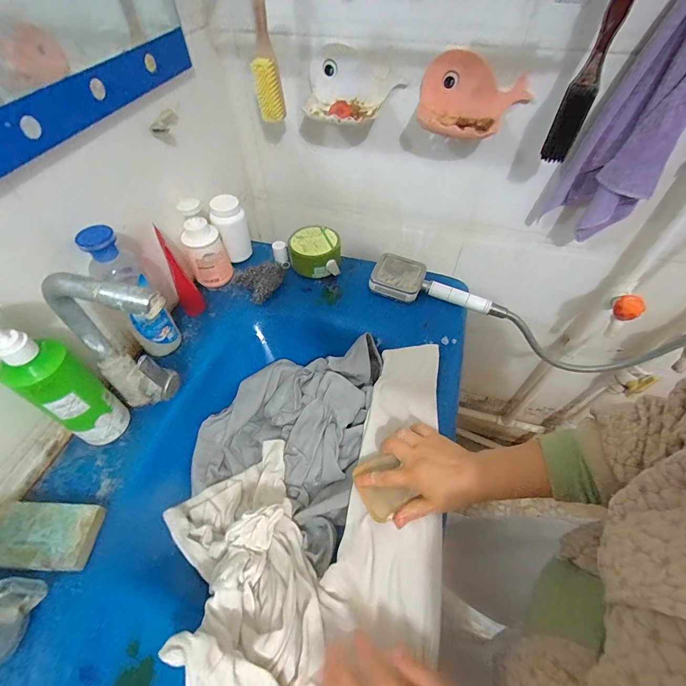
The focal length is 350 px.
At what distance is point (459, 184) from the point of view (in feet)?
2.15

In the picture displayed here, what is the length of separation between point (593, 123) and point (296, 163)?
0.50m

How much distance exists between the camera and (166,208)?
23.00 inches

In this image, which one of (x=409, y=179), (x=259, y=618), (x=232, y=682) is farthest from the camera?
(x=409, y=179)

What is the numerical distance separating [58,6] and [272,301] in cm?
59.8

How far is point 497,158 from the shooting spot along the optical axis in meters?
0.59

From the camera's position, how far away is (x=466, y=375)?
1.06m

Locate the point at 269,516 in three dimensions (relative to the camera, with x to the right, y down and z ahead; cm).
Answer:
(-9.2, 21.7, 44.4)

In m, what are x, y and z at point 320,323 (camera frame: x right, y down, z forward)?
(-0.042, -0.037, 0.668)

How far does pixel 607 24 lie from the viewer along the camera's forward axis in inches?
16.36

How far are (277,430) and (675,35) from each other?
0.75 m

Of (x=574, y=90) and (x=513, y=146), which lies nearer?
(x=574, y=90)

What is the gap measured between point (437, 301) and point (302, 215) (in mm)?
374

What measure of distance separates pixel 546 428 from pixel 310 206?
0.97 meters

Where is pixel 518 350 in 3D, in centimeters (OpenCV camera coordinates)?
(46.2, 2.0, 93.2)

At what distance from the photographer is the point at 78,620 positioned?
380 millimetres

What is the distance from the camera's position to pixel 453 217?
0.72 meters

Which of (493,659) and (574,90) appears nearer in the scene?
(493,659)

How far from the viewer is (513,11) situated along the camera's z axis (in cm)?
42.9

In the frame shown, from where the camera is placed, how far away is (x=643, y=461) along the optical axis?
0.32m

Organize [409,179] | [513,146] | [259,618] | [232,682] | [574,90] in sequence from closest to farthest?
[232,682], [259,618], [574,90], [513,146], [409,179]

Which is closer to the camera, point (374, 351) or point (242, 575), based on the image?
point (242, 575)

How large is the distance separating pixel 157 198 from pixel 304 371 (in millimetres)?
364
